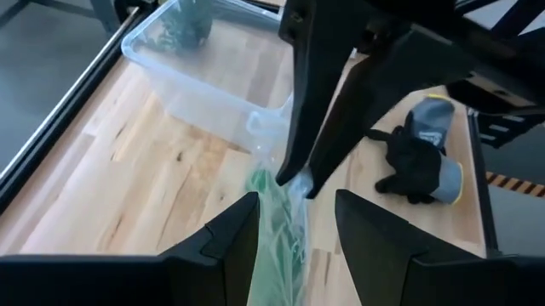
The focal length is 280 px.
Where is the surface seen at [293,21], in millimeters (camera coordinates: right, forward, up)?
(8, 113, 55)

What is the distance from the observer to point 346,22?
3.84 inches

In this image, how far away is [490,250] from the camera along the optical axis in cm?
44.3

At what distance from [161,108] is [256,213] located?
0.48 metres

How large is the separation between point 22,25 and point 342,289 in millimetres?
2330

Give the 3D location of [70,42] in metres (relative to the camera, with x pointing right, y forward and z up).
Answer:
(-1.245, 1.664, 0.693)

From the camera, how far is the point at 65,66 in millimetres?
1569

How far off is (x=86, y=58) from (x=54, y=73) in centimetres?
18.9

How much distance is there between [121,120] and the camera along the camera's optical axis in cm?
49.2

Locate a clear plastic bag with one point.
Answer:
(271, 140)

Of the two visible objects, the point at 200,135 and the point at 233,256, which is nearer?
the point at 233,256

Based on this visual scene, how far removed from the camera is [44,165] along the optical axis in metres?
0.44

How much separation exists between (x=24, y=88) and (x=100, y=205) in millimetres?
1581

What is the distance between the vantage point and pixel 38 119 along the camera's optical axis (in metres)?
1.39

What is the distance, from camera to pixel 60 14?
176.6 cm

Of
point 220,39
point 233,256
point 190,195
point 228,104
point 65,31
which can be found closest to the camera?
point 233,256

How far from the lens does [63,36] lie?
5.519ft

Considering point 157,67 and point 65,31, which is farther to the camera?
point 65,31
